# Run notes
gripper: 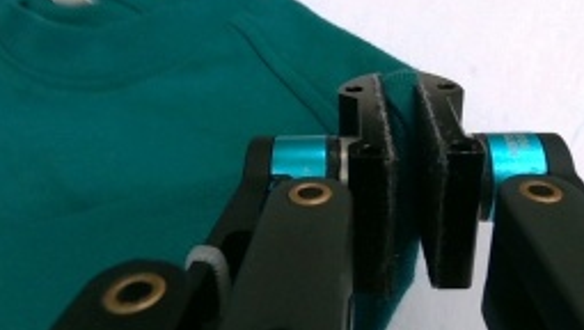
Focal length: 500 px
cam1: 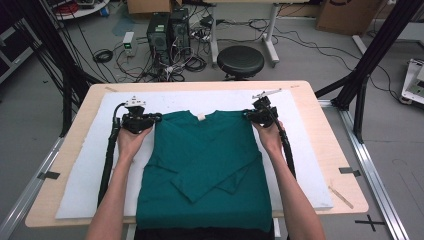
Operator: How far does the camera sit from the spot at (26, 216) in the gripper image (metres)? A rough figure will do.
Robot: 0.19 m
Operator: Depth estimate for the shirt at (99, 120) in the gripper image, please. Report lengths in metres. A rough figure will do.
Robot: 0.20 m
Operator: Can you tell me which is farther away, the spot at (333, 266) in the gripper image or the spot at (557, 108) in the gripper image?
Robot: the spot at (557, 108) in the gripper image
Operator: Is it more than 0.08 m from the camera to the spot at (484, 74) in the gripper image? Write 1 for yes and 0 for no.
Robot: 1
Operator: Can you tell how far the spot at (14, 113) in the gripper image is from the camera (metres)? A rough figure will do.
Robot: 0.20 m
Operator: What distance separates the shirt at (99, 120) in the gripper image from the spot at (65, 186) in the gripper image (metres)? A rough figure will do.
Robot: 0.03 m
